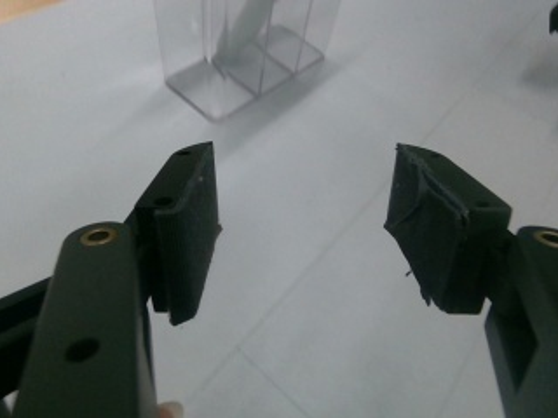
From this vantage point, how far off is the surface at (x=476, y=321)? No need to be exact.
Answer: About 21 centimetres.
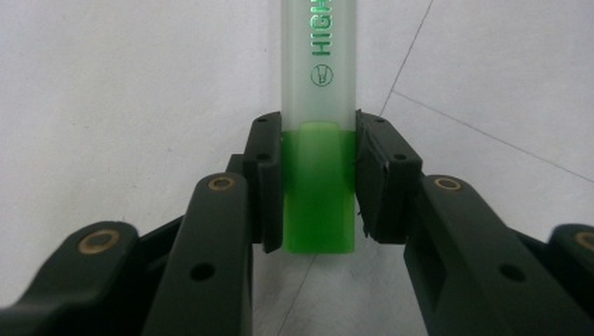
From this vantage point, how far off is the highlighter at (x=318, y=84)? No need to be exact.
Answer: About 9 centimetres.
